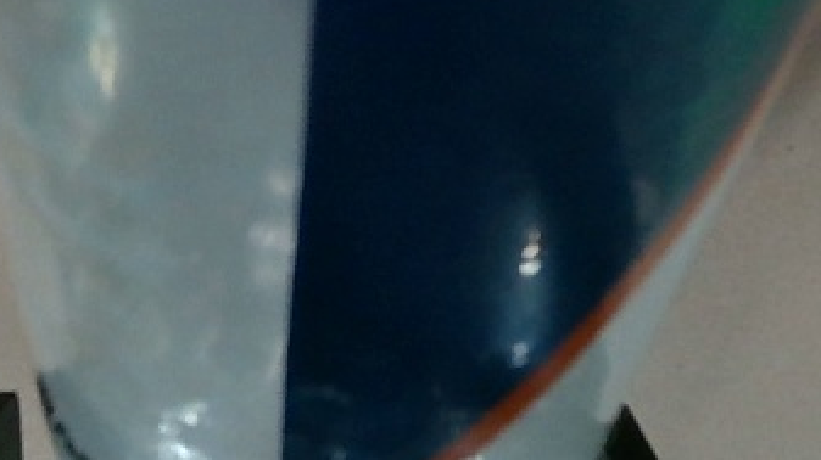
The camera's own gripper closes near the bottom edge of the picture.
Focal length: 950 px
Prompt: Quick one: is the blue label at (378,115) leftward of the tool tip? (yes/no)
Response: no

